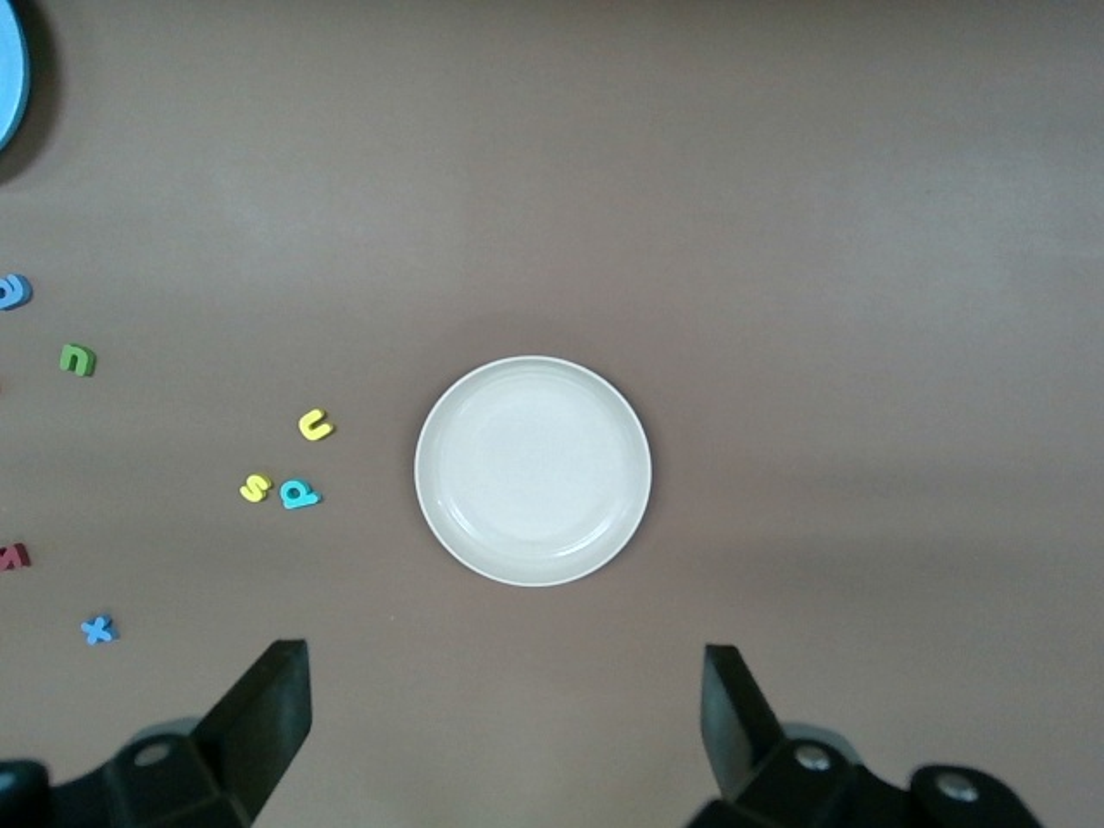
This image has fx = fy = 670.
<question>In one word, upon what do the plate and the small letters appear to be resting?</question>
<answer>Table</answer>
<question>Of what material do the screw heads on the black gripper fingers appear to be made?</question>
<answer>The screw heads appear to be made of metal.</answer>
<question>To pick up the beige plate at x=533, y=470, how wide is it across? Roughly is fine.</question>
<answer>About 20 centimetres</answer>
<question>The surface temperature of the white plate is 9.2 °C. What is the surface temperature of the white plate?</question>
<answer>The surface temperature of the white plate is 9.2 °C.</answer>
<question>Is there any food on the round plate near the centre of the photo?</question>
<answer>No, the plate is empty.</answer>
